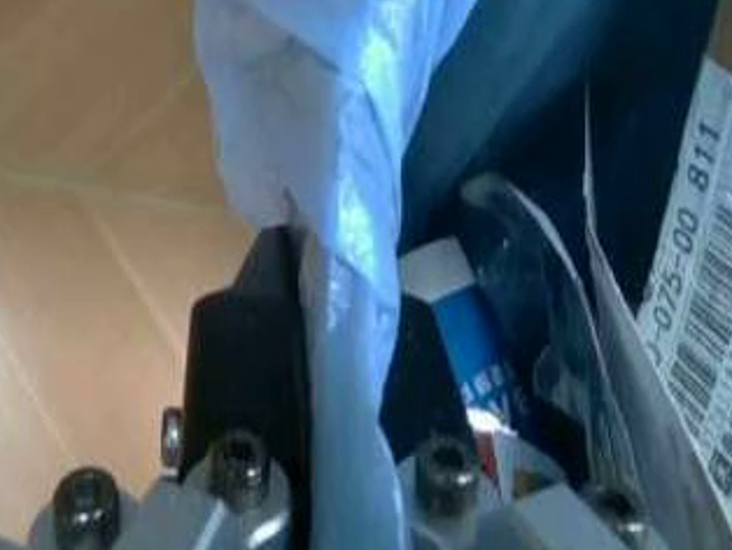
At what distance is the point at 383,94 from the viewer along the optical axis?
0.116 metres

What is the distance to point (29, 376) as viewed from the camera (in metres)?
0.737

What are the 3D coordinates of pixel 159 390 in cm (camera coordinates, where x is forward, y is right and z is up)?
(79.0, -21.7, -9.3)

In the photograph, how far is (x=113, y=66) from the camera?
31.99 inches

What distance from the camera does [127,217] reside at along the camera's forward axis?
31.42 inches

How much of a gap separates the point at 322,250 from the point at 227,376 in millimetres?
19

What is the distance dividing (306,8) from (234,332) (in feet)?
0.129

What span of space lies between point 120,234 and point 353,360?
736 mm

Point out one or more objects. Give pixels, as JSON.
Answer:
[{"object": "barcode", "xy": [721, 322]}]

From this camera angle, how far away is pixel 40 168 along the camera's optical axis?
30.16 inches

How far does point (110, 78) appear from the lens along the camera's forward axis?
2.657ft

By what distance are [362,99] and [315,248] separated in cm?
1.8

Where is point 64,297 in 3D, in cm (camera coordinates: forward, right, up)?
(76.1, -31.2, -1.8)

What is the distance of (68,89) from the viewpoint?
0.789 meters

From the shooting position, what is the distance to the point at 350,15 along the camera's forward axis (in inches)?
4.59
